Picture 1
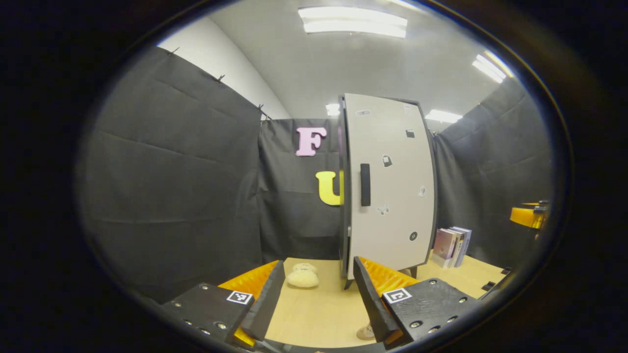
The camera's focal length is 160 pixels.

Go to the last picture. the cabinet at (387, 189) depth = 49.2 cm.
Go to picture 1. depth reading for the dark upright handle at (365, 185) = 48.5 cm.
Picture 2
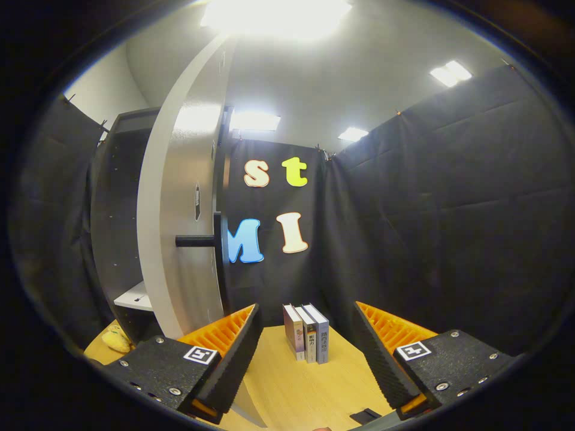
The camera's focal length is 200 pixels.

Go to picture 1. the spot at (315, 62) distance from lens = 203.0 cm.
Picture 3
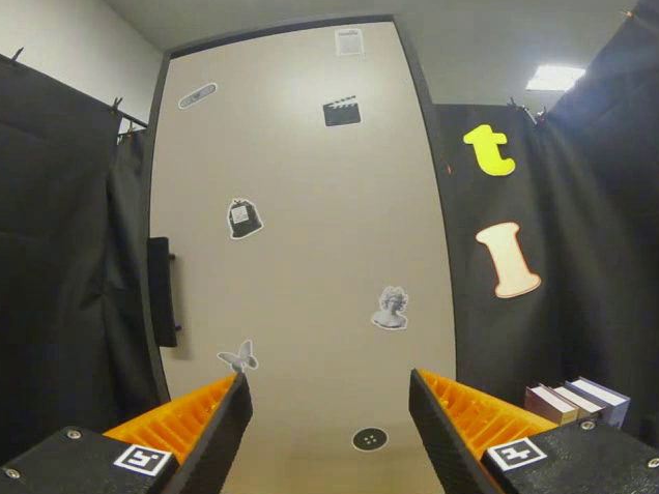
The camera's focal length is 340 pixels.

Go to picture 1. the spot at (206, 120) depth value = 82.6 cm.
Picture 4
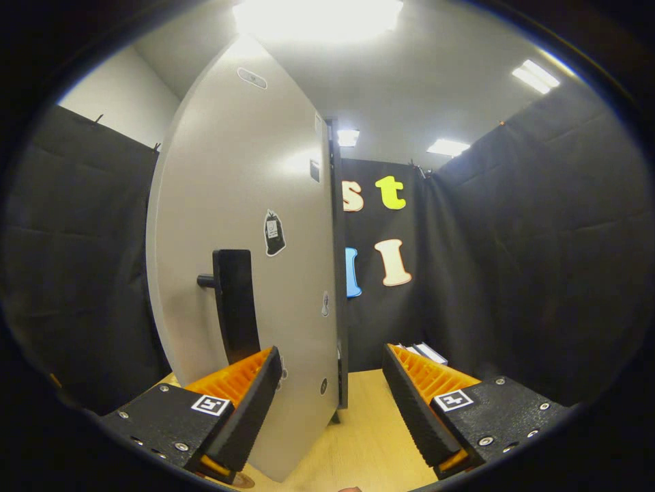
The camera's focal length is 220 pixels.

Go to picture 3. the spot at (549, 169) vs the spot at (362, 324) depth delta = 68.1 cm.
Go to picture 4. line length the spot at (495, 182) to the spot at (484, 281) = 27.0 cm.
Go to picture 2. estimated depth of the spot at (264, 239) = 65.1 cm.
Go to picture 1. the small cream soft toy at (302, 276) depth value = 58.5 cm.
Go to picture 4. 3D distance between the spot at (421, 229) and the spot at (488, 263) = 30.8 cm.
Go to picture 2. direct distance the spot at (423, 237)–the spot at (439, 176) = 15.8 cm.
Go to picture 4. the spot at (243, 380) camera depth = 8.6 cm.
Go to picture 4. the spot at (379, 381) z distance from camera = 36.7 cm.
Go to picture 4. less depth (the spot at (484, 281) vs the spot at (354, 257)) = The spot at (484, 281).
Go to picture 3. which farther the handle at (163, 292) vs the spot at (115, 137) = The spot at (115, 137).
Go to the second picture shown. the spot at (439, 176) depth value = 30.0 cm.
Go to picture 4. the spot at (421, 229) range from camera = 69.2 cm.
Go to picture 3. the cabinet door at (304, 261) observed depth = 36.3 cm.
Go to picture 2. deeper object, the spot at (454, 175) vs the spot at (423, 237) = The spot at (423, 237).
